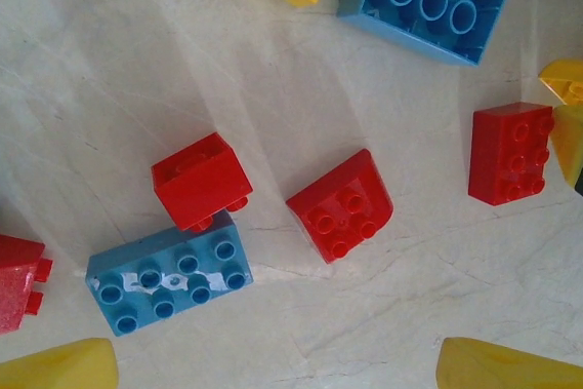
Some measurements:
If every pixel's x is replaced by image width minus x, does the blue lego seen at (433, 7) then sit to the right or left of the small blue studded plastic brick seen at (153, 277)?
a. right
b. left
b
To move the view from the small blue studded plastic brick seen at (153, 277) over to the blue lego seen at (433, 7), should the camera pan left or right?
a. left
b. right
b
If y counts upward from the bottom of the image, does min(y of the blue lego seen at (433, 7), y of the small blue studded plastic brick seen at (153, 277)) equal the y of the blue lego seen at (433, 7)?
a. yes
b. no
b
